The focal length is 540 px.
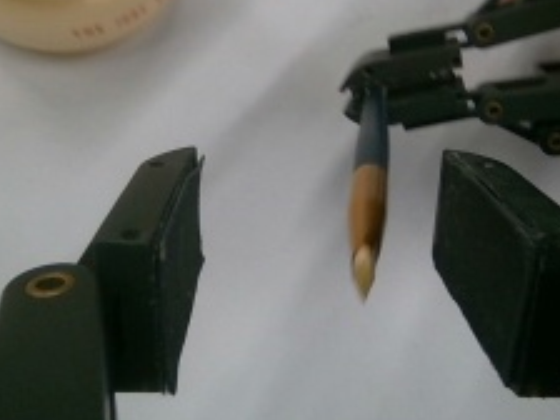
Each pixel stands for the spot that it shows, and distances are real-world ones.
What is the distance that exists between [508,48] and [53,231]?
223 millimetres

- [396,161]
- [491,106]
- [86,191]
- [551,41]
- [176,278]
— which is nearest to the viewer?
[176,278]

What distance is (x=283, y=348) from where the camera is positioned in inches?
7.90

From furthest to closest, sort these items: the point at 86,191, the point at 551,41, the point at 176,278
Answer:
1. the point at 551,41
2. the point at 86,191
3. the point at 176,278

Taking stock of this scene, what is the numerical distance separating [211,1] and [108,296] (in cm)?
20.5

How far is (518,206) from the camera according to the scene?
3.28 inches

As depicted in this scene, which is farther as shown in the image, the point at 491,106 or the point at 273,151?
the point at 273,151

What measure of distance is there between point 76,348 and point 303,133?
0.181m

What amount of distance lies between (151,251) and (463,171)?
0.185 feet

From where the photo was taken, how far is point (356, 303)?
0.691 feet

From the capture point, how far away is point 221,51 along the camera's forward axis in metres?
0.241

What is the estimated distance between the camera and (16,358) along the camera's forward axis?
0.197ft

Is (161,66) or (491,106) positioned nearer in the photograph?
(491,106)

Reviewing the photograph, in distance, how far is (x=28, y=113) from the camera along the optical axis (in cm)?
21.9

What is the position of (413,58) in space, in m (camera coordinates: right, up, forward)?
(0.045, 0.051, 0.182)

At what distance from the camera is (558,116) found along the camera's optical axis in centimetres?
17.4

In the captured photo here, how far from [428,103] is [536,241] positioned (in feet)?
0.391

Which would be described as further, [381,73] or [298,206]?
[298,206]

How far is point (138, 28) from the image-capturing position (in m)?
0.230

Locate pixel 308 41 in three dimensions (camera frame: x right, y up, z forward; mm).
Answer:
(13, 79, 250)

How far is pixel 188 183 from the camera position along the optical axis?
0.320 ft

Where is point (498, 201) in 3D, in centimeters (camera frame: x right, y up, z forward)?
(3.4, 0.1, 8.6)

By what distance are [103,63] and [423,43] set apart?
134 mm
